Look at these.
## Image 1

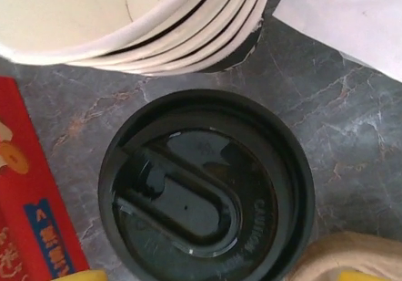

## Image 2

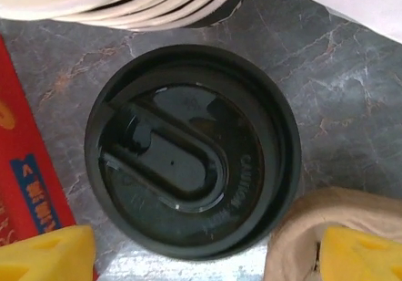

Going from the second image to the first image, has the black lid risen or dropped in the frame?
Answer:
dropped
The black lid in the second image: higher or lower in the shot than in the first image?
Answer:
higher
